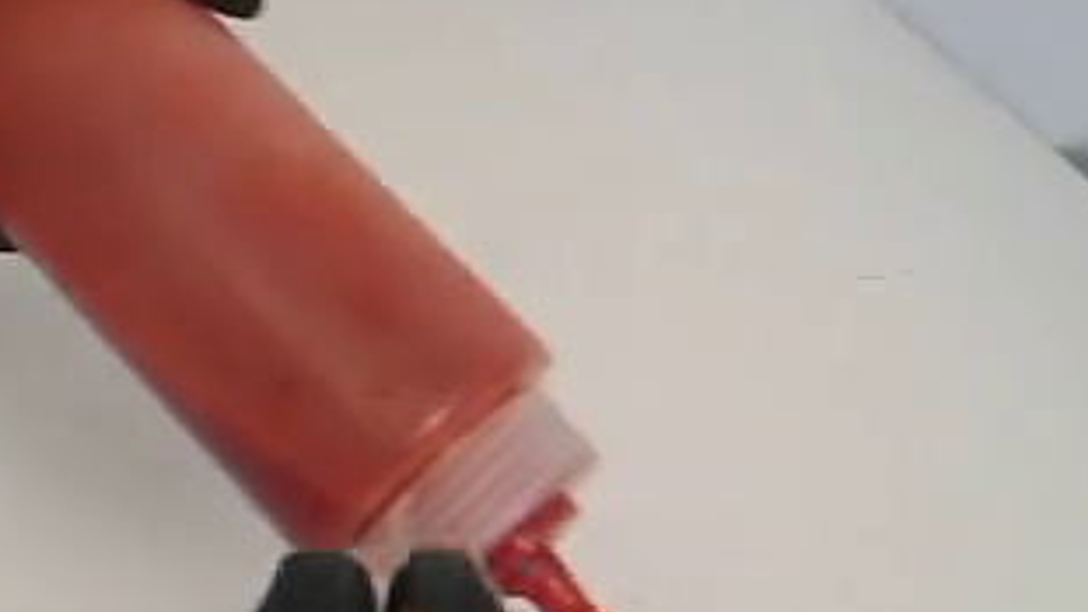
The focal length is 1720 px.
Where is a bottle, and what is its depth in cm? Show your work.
Pixel: (341, 361)
Endpoints: (197, 434), (412, 218)
Apparent size = sqrt((412 - 197)^2 + (434 - 218)^2) = 305 px
Actual size ≈ 5.7 cm
Depth = focal length * actual size / apparent size = 1720 * 5.7 / 305 = 32.1 cm
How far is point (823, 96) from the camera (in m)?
0.80
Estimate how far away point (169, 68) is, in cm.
33.7
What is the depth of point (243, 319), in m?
0.31
